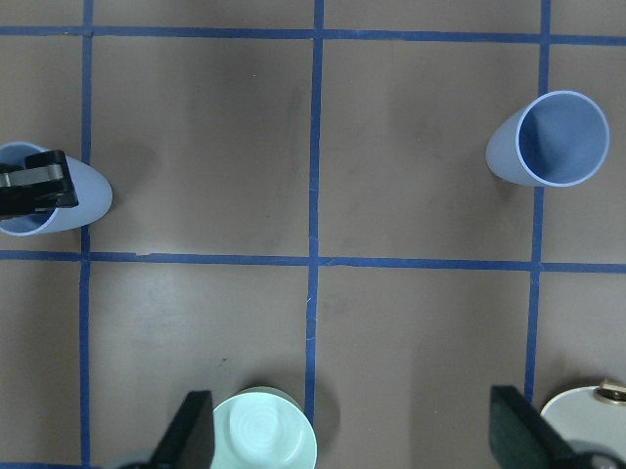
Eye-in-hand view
measured fingertip distance to the cup at (553, 144): 394 mm.
